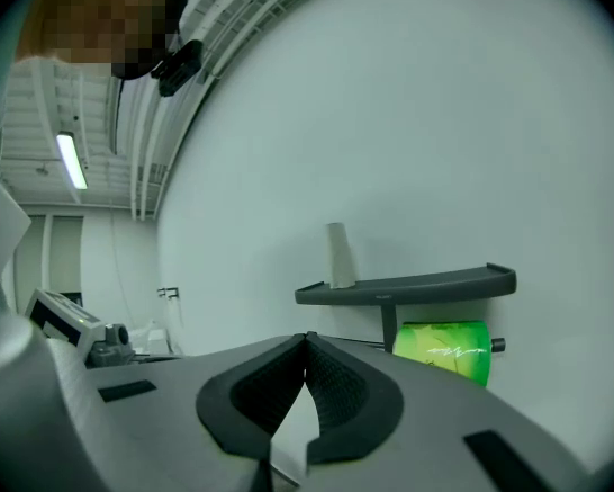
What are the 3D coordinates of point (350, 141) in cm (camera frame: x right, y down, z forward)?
(8.3, -20.1, 29.1)

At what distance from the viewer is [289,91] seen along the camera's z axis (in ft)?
1.31

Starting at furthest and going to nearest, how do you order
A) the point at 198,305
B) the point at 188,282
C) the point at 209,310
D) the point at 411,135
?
1. the point at 188,282
2. the point at 198,305
3. the point at 209,310
4. the point at 411,135

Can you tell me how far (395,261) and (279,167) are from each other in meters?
0.36

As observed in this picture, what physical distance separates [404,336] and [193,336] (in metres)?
1.36

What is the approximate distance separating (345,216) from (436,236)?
0.15m

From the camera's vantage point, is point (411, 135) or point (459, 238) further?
point (411, 135)

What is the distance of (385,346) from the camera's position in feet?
0.60

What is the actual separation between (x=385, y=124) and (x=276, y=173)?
286 mm

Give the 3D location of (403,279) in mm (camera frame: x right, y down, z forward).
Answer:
(133, 47, 214)

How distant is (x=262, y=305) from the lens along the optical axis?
465mm

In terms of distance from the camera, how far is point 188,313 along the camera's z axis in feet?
3.48

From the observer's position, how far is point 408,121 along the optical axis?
0.722ft

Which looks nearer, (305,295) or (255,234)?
(305,295)

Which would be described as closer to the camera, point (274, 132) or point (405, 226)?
point (405, 226)

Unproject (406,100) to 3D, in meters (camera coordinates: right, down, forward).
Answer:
(0.173, -0.253, 0.216)

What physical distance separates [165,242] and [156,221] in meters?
1.72

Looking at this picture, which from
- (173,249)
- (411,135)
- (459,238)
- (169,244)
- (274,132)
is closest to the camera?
(459,238)

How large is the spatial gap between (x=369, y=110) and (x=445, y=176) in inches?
7.40

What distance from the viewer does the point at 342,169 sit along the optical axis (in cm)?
30.5

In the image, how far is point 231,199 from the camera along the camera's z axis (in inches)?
23.21

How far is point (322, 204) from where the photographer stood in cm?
33.5

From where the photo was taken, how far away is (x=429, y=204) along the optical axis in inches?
8.42
